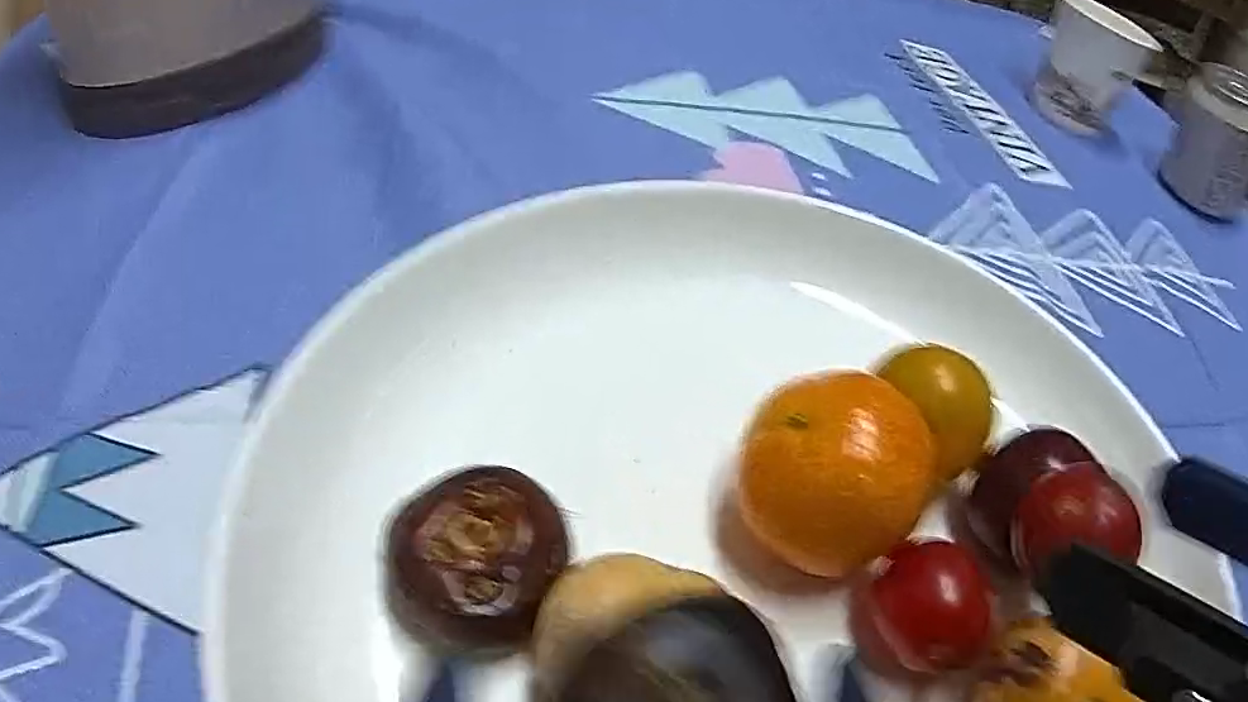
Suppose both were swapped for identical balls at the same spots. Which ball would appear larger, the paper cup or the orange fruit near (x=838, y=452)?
the orange fruit
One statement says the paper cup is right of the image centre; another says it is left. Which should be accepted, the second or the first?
the first
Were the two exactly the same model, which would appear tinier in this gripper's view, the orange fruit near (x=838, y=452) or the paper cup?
the paper cup
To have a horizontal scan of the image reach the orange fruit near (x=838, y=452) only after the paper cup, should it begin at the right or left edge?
right
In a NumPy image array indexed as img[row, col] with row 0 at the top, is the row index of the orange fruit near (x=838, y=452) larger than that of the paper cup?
yes
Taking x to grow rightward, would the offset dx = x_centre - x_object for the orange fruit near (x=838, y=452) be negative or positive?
negative
